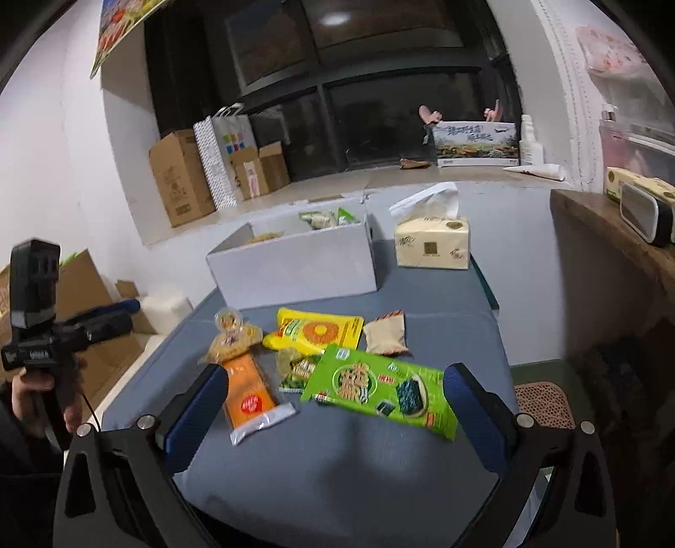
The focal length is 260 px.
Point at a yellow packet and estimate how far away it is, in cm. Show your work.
Location: (308, 331)
Edge pixels: (278, 329), (359, 339)
Apparent size = sqrt((359 - 278)^2 + (339 - 329)^2) = 82 px
Physical size ≈ 10.8 cm
Distance from the camera = focal length * physical size / apparent size = 260 * 10.8 / 82 = 34.2 cm
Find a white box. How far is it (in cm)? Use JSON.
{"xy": [303, 265], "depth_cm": 40.6}
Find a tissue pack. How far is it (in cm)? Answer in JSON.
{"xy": [427, 242], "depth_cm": 41.4}
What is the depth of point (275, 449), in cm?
21.5
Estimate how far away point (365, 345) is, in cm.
31.8
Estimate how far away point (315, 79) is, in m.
0.816
